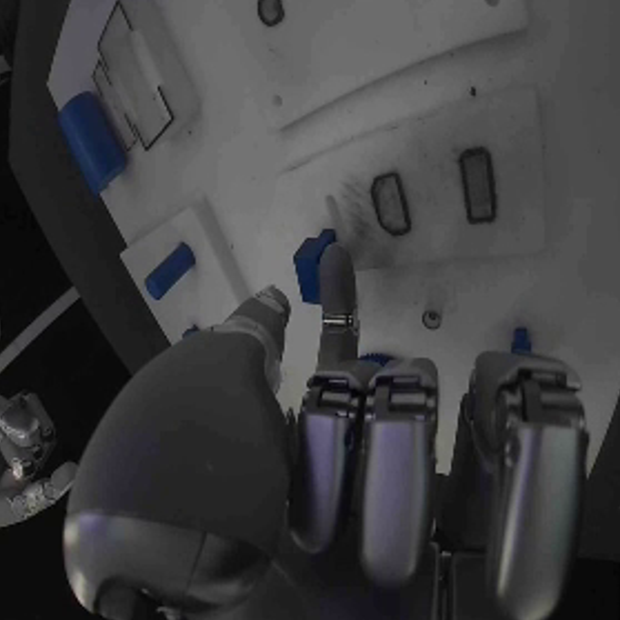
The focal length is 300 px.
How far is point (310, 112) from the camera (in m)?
0.12
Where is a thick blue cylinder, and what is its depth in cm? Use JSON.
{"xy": [181, 258], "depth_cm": 20.8}
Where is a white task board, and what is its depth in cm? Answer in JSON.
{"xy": [214, 287], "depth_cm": 22.5}
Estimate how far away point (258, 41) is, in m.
0.11
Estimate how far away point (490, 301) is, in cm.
12.5
